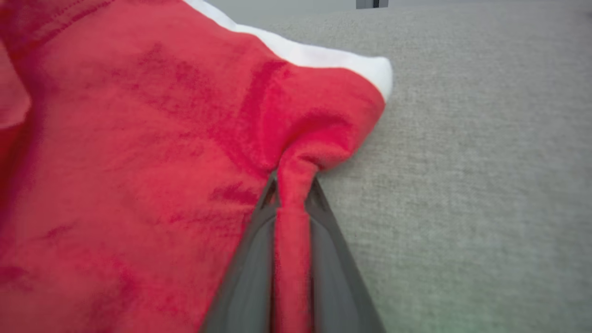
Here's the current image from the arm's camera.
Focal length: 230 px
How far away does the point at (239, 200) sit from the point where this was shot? I'd estimate 8.8 cm.
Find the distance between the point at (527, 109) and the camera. 10.1 cm.
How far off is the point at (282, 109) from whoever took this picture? Close to 9.3 cm.
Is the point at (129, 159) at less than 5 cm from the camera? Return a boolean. false
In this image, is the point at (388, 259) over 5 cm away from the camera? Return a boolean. true
